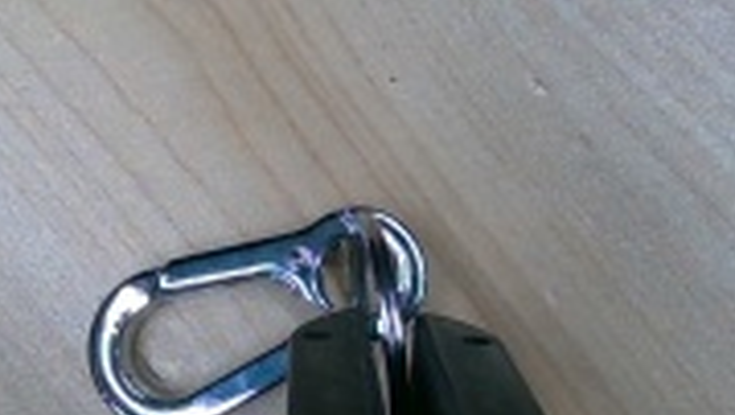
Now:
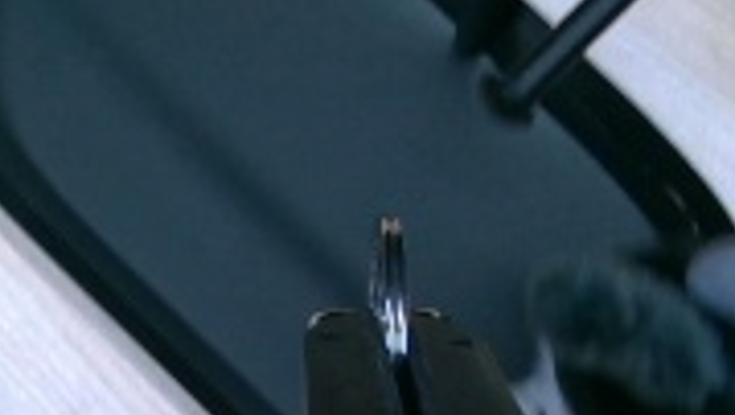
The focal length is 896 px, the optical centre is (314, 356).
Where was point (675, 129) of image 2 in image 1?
out of view
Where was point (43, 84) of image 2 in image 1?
out of view
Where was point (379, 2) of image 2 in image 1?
out of view
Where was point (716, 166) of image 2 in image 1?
out of view
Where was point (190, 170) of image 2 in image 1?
out of view
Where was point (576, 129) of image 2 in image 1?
out of view
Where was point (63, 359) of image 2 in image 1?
out of view
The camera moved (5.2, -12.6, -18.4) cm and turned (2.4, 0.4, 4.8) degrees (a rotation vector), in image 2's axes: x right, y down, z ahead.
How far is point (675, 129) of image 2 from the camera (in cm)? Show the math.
Same point in image 1: out of view, so can't triangulate
Depth ≈ 28.7 cm
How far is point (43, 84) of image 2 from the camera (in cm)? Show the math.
Same point in image 1: out of view, so can't triangulate
Depth ≈ 30.0 cm
